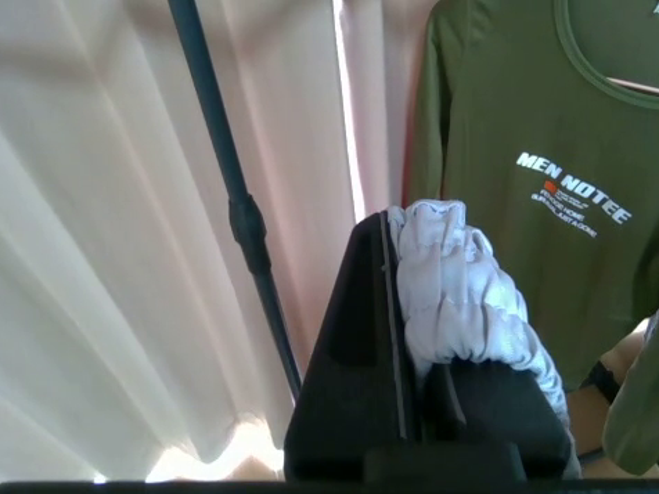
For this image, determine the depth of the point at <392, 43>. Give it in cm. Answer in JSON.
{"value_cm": 55.8}

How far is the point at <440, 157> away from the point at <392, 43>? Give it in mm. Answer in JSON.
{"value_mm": 172}

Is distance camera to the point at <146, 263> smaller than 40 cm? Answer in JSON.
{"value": false}

